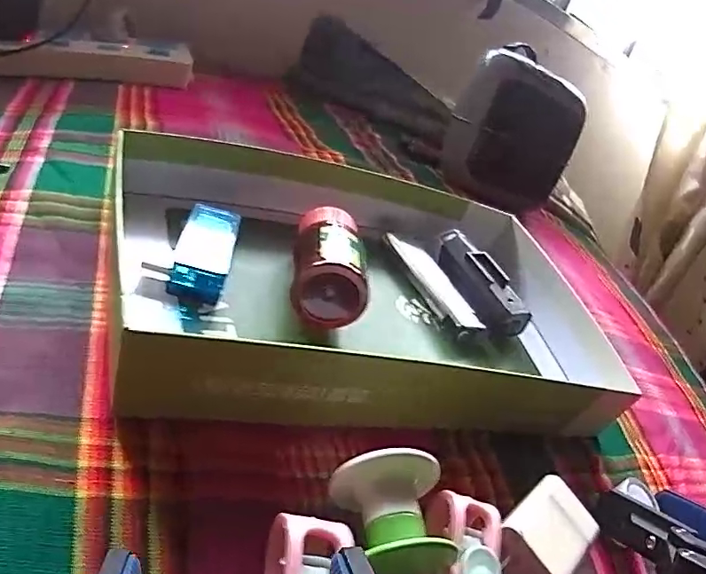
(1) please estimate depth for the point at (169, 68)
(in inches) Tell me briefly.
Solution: The point at (169, 68) is at a depth of 16.3 inches.
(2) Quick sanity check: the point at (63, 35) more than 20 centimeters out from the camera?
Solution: Yes
